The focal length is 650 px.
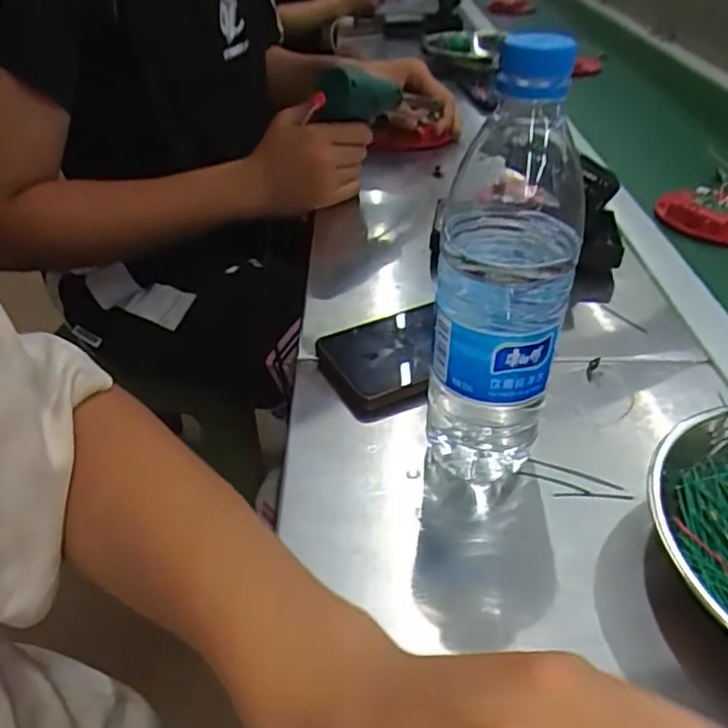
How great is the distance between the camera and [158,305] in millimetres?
773

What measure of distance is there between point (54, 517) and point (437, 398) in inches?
7.86

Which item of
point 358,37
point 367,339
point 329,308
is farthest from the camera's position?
point 358,37

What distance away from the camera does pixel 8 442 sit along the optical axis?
27.8cm

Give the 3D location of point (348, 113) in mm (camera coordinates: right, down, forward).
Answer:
(-16, -253, 651)

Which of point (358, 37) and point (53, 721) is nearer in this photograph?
point (53, 721)

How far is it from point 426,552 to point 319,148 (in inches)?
16.70

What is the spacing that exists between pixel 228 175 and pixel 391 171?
0.23m

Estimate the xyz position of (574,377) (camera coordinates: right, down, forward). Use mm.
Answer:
(149, 10, 459)

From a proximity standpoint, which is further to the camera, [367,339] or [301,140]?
[301,140]

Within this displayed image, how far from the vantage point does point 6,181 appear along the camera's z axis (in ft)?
2.15

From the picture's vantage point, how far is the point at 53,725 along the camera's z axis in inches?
12.87

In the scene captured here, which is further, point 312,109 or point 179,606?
point 312,109

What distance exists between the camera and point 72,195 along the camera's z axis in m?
0.68

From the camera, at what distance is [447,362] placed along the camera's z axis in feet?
1.08

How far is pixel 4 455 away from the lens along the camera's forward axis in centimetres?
27.7

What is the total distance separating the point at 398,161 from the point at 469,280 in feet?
1.79

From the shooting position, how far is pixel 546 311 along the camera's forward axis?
1.024 feet

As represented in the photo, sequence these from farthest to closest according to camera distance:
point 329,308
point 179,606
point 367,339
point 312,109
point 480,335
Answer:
point 329,308 > point 312,109 > point 367,339 > point 480,335 > point 179,606

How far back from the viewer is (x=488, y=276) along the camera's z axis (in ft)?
1.01

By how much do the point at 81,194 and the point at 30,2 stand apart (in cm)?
20.9

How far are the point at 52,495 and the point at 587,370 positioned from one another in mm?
345

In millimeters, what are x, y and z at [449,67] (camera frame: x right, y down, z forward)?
(152, -531, 1156)
